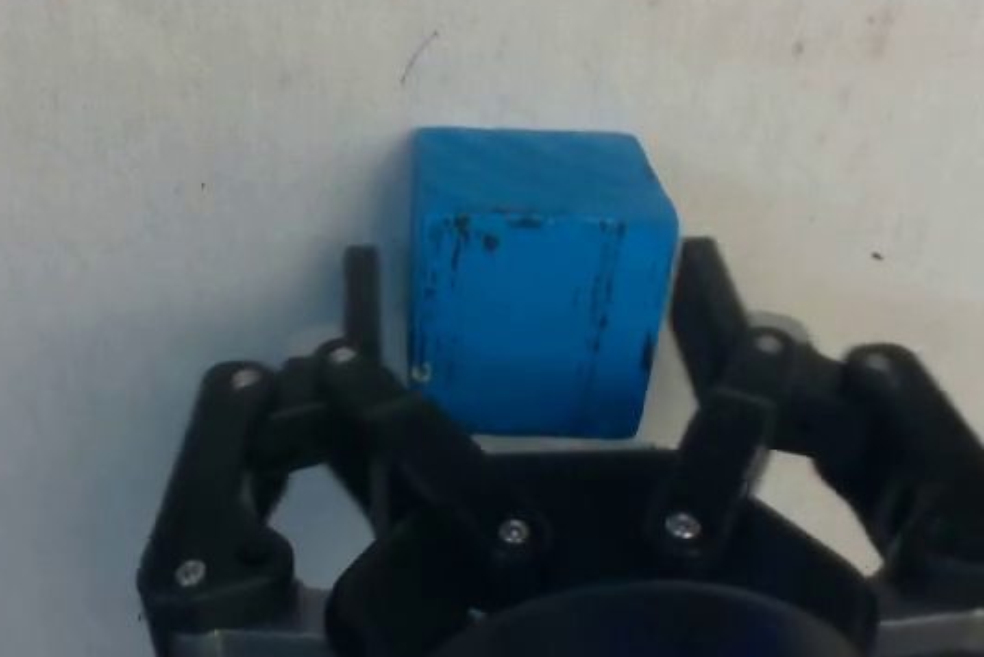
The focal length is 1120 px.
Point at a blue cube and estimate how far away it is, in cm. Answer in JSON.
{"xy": [542, 282], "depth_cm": 21.5}
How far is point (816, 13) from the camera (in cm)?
23.7
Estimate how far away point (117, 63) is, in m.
0.243
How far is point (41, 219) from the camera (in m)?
0.262
